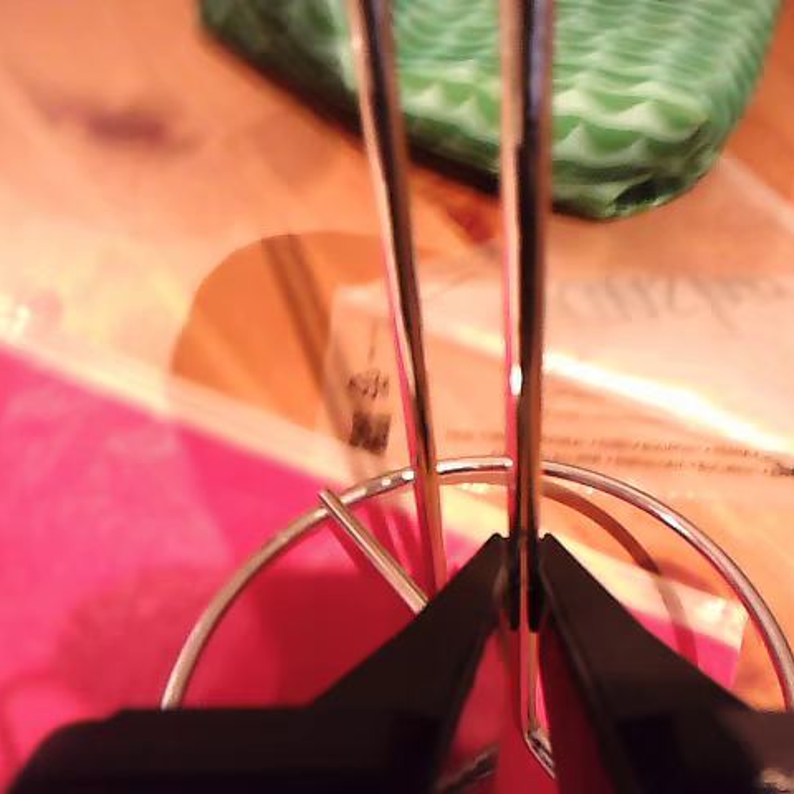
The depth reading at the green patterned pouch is 10 inches.
